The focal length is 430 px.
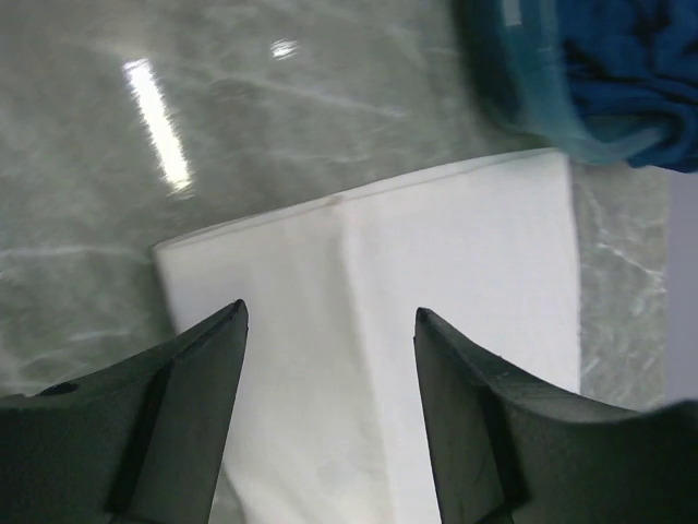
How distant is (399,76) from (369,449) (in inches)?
10.81

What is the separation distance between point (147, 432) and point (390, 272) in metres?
0.24

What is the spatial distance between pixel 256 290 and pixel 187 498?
168 mm

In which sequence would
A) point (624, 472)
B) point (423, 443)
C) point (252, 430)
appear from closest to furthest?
1. point (624, 472)
2. point (252, 430)
3. point (423, 443)

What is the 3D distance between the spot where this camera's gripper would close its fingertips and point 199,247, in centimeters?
12.1

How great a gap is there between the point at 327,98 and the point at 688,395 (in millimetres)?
678

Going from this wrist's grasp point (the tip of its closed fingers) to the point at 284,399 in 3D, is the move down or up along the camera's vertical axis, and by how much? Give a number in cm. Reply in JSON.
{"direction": "down", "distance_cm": 7.1}

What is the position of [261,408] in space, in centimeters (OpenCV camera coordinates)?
(-5.6, 9.3, 27.6)

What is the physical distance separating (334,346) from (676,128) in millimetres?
307

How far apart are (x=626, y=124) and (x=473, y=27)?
13.8 cm

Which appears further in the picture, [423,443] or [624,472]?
[423,443]

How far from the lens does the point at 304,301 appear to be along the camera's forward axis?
27.9 cm

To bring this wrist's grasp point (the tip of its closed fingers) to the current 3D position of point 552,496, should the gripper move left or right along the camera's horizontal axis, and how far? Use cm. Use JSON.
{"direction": "right", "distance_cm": 3.3}

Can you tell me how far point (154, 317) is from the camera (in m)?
0.23

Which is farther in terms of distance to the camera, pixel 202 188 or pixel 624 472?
pixel 202 188

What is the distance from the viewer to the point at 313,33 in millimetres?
251

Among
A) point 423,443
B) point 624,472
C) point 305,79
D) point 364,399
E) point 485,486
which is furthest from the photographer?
point 423,443

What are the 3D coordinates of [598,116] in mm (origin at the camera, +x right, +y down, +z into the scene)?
(197, -117, 332)

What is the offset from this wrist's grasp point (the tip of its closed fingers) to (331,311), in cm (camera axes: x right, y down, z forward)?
(-0.5, 1.4, 14.2)

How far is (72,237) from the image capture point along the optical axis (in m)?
0.21

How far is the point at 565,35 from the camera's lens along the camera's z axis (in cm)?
29.2

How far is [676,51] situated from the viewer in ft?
1.07

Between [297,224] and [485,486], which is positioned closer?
[485,486]

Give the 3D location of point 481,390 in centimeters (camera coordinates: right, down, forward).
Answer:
(2.5, 2.4, 8.0)

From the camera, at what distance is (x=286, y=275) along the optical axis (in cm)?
26.9

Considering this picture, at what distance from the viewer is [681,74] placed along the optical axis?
0.33 m

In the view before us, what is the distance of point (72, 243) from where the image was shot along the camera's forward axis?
0.678ft
